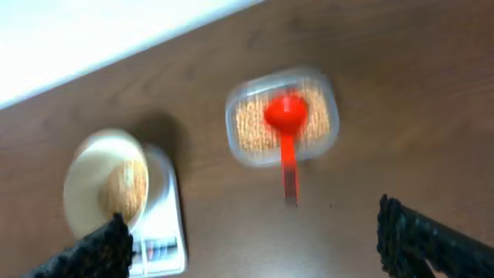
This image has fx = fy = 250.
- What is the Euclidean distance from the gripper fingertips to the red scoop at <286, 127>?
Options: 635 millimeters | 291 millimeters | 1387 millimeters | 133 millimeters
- 291 millimeters
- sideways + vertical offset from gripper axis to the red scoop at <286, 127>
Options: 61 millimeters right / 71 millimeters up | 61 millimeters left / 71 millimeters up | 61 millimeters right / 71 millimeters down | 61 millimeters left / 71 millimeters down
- 61 millimeters right / 71 millimeters down
